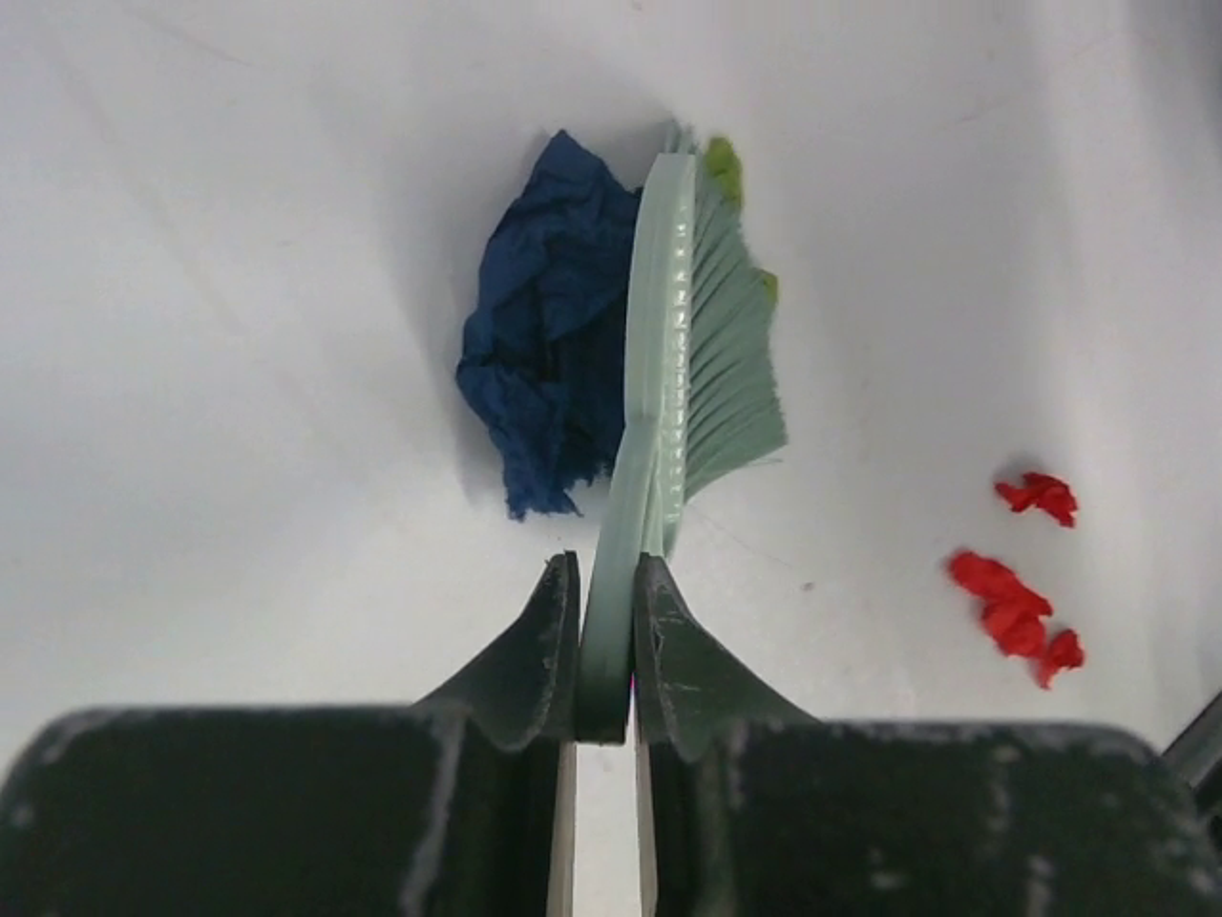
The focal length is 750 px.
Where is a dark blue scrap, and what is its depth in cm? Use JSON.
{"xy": [541, 367], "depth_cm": 22.3}
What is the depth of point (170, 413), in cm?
18.9
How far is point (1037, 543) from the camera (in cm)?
36.2
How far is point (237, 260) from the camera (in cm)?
19.1
